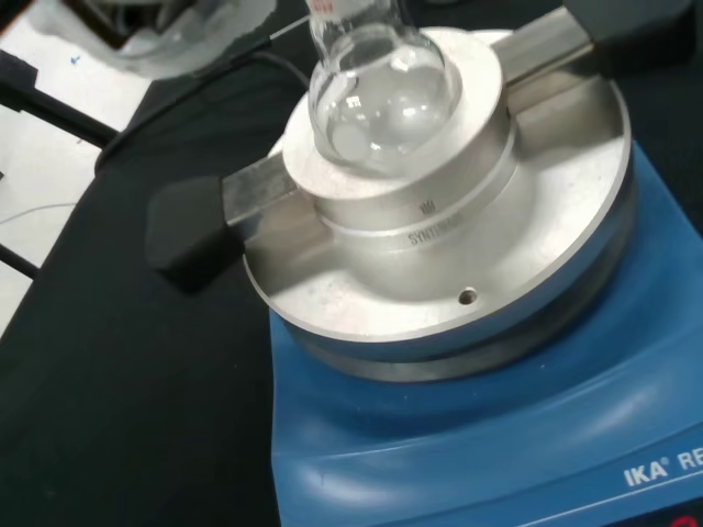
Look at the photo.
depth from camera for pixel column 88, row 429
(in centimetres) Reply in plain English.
Pixel column 88, row 429 sits 35.8cm from the camera.

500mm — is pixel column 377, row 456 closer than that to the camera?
yes

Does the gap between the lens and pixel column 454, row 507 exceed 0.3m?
no

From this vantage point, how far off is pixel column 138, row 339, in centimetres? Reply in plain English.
The camera is separated from pixel column 138, row 339 by 38.4cm.

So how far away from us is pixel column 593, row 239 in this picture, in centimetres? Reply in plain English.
Looking through the camera, pixel column 593, row 239 is about 21.0cm away.

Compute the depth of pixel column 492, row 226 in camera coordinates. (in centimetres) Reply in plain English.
The z-distance from the camera to pixel column 492, row 226 is 21.7cm.

